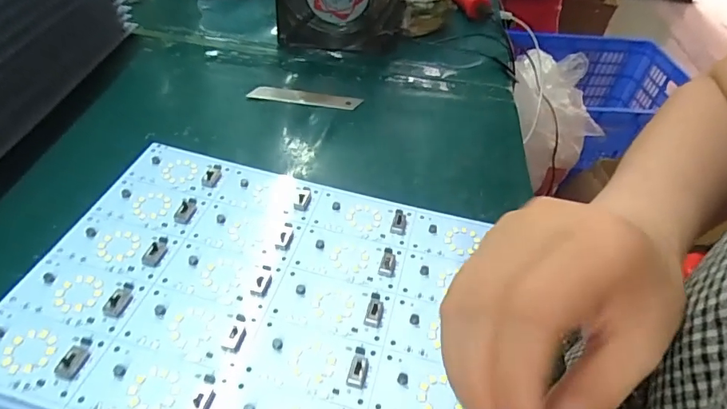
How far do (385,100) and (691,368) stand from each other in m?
0.323

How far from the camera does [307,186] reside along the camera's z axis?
0.298 metres

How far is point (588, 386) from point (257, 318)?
0.147 meters

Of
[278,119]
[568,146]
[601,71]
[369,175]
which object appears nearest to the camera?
[369,175]

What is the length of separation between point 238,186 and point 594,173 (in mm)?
1057

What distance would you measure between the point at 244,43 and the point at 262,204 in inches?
10.50

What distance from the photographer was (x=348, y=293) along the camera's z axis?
9.71 inches

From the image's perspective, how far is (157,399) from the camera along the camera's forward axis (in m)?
0.199

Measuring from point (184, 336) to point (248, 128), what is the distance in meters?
0.209

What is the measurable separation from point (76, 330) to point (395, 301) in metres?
0.152

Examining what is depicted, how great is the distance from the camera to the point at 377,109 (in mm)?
425

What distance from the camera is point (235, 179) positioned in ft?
0.976

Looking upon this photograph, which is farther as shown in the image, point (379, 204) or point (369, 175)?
point (369, 175)

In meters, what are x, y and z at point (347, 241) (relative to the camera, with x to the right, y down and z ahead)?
(-0.009, 0.021, 0.271)

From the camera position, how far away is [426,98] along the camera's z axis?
45.5 centimetres

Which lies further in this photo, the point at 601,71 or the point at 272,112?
the point at 601,71

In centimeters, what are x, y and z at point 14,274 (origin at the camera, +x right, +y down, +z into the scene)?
(-20.3, 4.1, 27.3)

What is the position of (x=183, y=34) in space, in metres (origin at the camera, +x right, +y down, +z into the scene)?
(-0.184, -0.174, 0.481)

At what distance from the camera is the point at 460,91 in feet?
1.517

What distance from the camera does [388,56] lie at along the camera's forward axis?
485mm

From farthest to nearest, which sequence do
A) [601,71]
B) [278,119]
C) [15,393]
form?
1. [601,71]
2. [278,119]
3. [15,393]

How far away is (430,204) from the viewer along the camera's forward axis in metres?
0.343

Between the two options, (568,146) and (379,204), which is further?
(568,146)
